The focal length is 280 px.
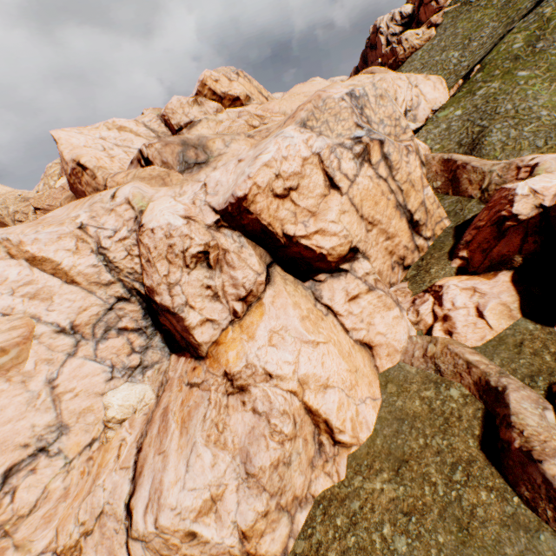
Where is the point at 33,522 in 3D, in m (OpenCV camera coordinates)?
(-15.05, 15.05, 17.11)

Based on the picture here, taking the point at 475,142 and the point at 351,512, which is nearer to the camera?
the point at 351,512

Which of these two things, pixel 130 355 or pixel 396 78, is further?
pixel 396 78

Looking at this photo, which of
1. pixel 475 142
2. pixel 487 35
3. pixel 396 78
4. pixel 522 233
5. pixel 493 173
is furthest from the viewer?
pixel 487 35

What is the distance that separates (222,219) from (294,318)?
8.40 metres

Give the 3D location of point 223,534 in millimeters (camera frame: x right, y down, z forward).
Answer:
(-2550, 12055, 13055)

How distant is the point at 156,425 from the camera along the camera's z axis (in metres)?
18.3

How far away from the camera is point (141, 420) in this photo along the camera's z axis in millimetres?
19875

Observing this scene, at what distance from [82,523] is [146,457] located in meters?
4.80

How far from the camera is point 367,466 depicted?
571 inches

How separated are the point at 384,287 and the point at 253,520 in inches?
608

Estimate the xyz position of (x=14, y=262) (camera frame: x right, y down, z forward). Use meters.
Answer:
(-19.68, -1.13, 20.75)

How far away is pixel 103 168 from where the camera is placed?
27.4 meters

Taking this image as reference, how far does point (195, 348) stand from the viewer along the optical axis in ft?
64.1

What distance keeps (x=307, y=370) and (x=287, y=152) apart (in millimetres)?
13932

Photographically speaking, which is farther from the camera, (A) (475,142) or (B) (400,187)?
(A) (475,142)

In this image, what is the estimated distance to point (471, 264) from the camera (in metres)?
21.2

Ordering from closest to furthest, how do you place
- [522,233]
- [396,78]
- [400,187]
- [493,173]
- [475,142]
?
[522,233] → [400,187] → [493,173] → [475,142] → [396,78]

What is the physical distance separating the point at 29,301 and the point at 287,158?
2138 centimetres

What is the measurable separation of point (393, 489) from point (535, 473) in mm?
5656

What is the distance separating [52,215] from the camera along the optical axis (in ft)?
80.9

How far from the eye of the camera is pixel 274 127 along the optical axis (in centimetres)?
2647

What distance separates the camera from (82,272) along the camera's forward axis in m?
21.4
